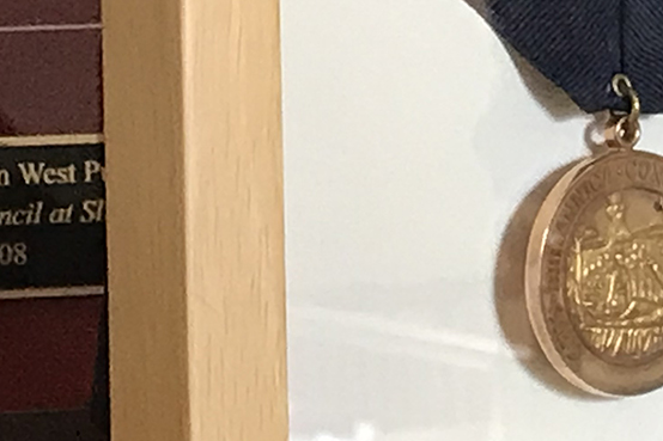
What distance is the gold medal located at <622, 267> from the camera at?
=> The depth is 0.581 m.
